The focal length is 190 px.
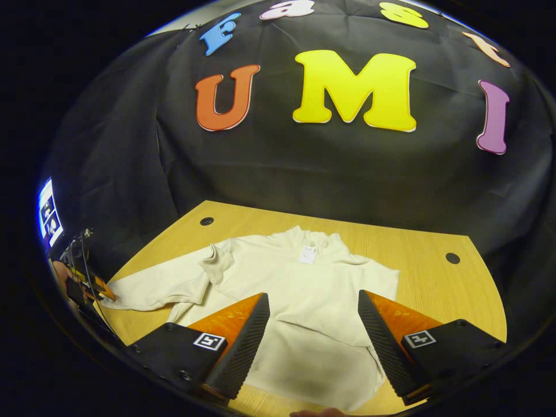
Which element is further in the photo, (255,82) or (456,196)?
(255,82)

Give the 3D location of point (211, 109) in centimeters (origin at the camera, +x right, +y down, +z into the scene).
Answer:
(-28.7, -44.1, 61.1)

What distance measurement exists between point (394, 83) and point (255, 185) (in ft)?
2.03

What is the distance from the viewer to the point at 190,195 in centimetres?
90.2

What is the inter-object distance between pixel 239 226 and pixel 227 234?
6.3 centimetres

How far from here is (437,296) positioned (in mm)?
274

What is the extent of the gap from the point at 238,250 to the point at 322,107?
523mm

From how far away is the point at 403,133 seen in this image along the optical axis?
1.289ft

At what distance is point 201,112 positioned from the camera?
2.085 ft

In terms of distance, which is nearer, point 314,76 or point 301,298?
point 301,298

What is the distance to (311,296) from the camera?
350mm

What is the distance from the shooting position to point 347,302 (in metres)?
0.32

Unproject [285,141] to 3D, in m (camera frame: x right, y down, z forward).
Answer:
(0.016, -0.243, 0.563)

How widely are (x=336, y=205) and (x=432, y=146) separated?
39.1cm

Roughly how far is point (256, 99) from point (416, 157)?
55.1 cm

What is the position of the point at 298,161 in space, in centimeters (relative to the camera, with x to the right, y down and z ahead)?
(6.2, -17.3, 58.0)

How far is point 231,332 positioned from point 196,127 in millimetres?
830

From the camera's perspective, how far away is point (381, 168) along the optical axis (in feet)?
1.57

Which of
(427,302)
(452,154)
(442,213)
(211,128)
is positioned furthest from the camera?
(211,128)

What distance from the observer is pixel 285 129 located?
0.54 meters

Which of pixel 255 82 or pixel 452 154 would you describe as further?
pixel 255 82

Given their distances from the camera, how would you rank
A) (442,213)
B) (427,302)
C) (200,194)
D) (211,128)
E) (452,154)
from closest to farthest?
(427,302) → (452,154) → (442,213) → (211,128) → (200,194)

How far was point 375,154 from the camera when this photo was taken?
1.530 feet
